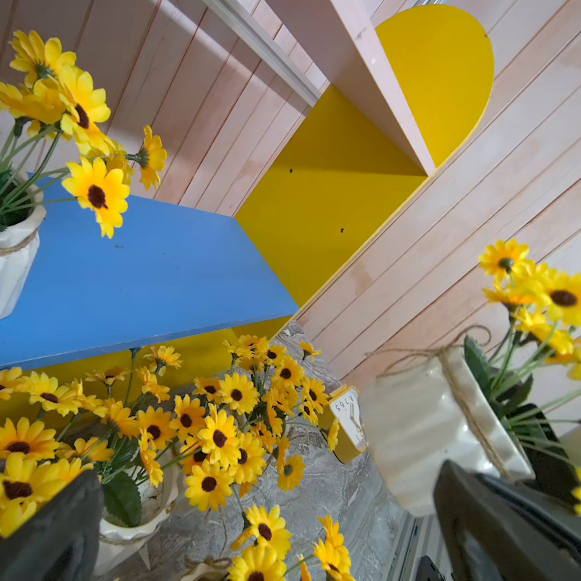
Question: Is the white ribbed sunflower pot located at [428, 419] on the left or right of the gripper as seen in the photo?
Answer: right

